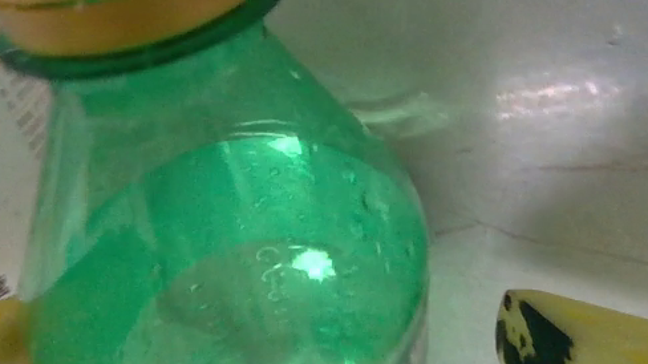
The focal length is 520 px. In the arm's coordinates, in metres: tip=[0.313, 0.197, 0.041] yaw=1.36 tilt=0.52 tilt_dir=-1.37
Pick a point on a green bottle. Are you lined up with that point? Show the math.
Green bottle: at (238, 253)
Going straight down, the gripper lands at: (280, 318)
Gap right in the image ≈ -0.004 m
Gap up in the image ≈ 0.021 m
Image right, in the arm's axes = (cos(yaw), sin(yaw)) = (cos(1.36), sin(1.36)) = (0.209, 0.978)
Image up, in the arm's axes = (-sin(yaw), cos(yaw)) = (-0.978, 0.209)
Move = gap right × image right + gap up × image up = -0.004 × (0.209, 0.978) + 0.021 × (-0.978, 0.209) = (-0.021, 0.000) m
Goal = tip + move = (0.313, 0.197) + (-0.021, 0.000) = (0.292, 0.197) m
Distance to move = √((-0.021)² + 0.000²) = 0.021 m
Lined up (within 0.02 m)? 0.021 ≥ 0.02, so no
